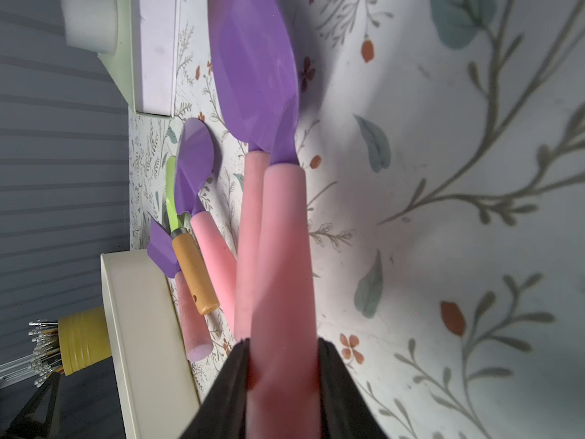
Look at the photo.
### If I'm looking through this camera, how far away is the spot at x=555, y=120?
0.066 m

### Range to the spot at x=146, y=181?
0.423 m

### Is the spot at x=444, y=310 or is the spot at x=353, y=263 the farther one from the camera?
the spot at x=353, y=263

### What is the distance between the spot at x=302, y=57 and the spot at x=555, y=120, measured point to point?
0.103 m

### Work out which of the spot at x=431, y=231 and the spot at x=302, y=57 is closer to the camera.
the spot at x=431, y=231

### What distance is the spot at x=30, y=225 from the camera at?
0.533 m

